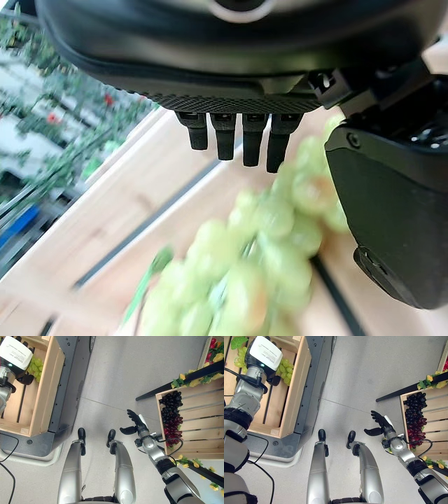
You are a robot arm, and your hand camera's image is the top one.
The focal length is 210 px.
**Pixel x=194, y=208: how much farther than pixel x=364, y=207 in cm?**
Around 17.2cm.

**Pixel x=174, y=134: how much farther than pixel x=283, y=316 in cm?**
Around 8.3cm.

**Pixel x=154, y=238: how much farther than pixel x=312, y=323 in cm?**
Around 13.2cm.

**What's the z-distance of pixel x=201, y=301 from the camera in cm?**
Around 12.8cm.

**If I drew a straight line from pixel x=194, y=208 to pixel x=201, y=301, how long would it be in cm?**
Around 12.1cm.

